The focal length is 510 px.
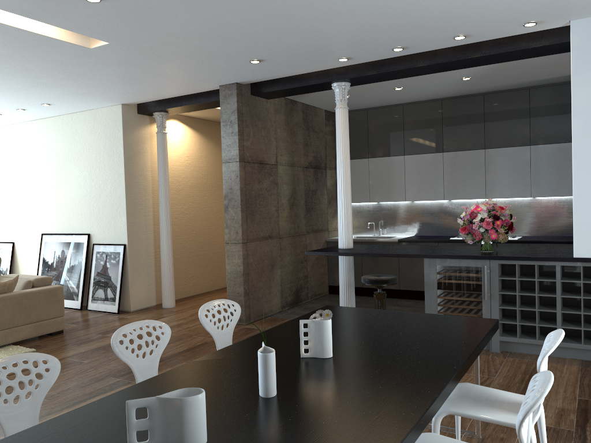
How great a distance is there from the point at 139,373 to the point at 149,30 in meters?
2.89

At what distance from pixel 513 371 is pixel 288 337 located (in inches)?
97.4

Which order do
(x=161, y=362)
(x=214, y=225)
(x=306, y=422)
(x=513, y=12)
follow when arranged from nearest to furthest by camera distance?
(x=306, y=422)
(x=513, y=12)
(x=161, y=362)
(x=214, y=225)

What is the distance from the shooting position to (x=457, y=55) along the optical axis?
5199 millimetres

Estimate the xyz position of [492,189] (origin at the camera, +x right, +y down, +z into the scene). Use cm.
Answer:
(282, -46, 735)

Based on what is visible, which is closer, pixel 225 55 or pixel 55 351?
pixel 225 55

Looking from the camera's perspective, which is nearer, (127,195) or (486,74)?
(486,74)

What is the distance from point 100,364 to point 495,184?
5.64 metres

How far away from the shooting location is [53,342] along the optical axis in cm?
584

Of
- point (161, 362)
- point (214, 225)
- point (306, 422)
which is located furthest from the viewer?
point (214, 225)

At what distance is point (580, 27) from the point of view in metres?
4.40

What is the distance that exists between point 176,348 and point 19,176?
515cm

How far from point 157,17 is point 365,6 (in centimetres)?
162

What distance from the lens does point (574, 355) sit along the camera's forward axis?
4.64m

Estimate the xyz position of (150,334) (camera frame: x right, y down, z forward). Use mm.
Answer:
(-1705, 1338, 6037)

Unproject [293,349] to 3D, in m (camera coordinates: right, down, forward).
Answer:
(-0.01, 0.67, 2.67)

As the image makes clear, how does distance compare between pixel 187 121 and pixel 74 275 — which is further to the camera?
pixel 187 121

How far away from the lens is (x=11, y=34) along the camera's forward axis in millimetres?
4315

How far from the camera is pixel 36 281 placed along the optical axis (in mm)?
6143

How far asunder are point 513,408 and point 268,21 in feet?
10.9

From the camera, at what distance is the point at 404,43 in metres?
4.93

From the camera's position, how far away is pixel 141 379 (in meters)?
2.88

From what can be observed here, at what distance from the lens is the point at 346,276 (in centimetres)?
609
